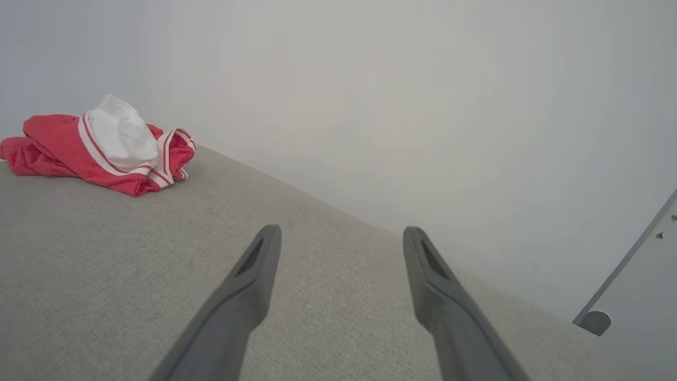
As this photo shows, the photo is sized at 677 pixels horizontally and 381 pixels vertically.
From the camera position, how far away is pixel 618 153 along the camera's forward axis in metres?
0.454

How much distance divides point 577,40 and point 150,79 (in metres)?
0.913

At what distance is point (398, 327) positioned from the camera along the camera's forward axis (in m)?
0.292

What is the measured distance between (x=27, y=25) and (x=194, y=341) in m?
1.148

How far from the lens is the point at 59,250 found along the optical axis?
0.943 ft

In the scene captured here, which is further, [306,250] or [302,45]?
[302,45]

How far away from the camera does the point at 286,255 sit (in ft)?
1.142

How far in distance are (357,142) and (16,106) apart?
37.25 inches

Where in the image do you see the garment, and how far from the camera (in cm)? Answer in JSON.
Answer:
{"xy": [54, 136], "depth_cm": 39.0}

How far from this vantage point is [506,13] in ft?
1.505

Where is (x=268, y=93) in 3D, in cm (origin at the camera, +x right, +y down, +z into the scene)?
(-16.2, -22.3, 70.9)

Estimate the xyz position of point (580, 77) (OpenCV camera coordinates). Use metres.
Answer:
(0.355, -0.166, 0.444)

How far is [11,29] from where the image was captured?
2.415 ft

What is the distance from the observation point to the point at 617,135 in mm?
446

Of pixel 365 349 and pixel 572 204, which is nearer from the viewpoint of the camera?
pixel 365 349

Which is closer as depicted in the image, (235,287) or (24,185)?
(235,287)

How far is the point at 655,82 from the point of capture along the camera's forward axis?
0.404 meters

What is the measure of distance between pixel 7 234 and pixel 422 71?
59.3 centimetres
